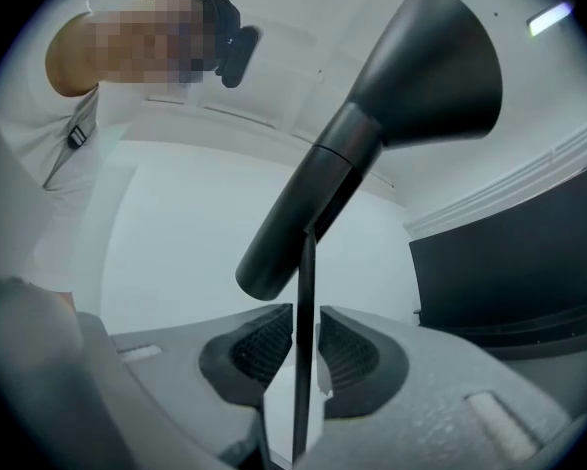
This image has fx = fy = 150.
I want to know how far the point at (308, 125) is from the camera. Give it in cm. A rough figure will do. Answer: 221 cm
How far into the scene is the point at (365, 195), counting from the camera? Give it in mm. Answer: 2225 mm
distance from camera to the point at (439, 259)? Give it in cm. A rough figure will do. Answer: 26 cm
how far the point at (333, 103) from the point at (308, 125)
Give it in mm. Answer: 560 mm
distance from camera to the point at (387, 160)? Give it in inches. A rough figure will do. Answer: 103 in
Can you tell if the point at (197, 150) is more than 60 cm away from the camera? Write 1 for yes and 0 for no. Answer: 1
